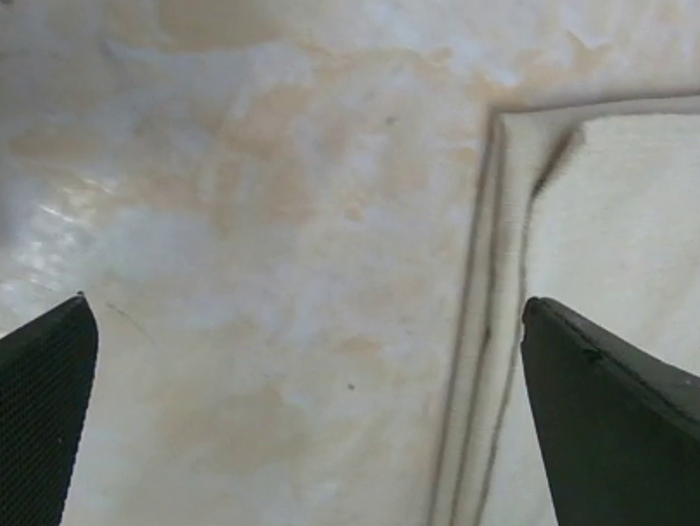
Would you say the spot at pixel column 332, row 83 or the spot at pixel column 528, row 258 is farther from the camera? I think the spot at pixel column 528, row 258.
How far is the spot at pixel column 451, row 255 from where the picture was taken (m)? Looks like 0.257 meters.
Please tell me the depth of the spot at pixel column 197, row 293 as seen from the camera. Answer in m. Maybe 0.198 meters.
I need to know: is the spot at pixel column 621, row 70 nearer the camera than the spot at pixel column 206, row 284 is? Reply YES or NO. NO.
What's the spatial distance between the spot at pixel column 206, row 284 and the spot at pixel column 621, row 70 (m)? Roughly 0.178 meters.
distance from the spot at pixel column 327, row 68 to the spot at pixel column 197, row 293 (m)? It's about 0.069 meters.
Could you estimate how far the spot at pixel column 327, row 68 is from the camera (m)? Approximately 0.196 meters.
